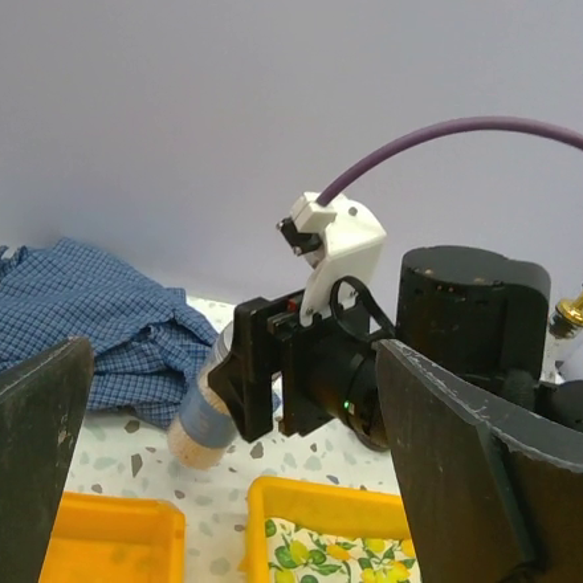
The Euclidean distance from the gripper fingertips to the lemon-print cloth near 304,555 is 41 centimeters.
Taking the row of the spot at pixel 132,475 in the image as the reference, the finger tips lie above it.
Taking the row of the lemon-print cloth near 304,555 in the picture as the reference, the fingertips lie above it.
